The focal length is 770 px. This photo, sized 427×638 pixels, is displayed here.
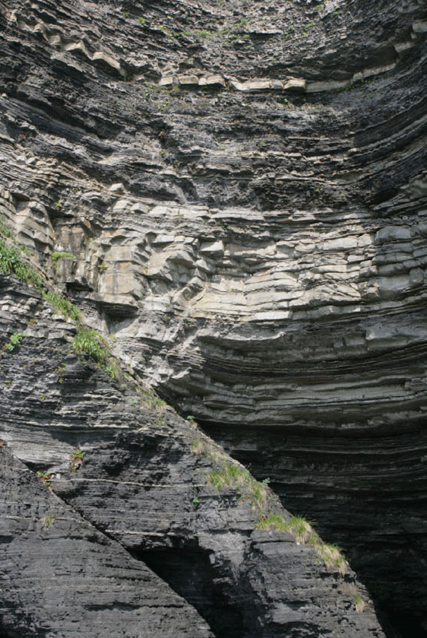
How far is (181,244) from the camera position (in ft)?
50.7

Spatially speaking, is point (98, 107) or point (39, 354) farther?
point (98, 107)

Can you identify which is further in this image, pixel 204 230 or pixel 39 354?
pixel 204 230

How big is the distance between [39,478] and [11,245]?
4.01 meters

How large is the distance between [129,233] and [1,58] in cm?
423

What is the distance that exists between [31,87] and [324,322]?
743 centimetres

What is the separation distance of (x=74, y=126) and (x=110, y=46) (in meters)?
2.04

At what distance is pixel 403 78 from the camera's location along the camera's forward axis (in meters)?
14.6

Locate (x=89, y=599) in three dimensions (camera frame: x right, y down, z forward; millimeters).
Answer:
(-1835, 4132, 11498)

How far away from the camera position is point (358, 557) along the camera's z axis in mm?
17104

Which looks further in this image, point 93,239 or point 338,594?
point 93,239

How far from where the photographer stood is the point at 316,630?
40.2 ft

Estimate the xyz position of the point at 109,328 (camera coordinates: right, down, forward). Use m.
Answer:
(-2.04, 0.19, 15.01)

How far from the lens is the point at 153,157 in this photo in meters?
16.0

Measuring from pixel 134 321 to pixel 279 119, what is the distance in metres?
5.20

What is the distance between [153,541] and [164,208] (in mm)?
6662

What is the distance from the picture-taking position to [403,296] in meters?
14.4

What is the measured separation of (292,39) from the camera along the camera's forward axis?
16.2 m

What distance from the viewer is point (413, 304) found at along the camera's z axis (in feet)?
46.9

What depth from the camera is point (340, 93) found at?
51.6 ft

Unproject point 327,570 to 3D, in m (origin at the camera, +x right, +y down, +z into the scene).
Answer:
(1.86, 4.08, 12.67)
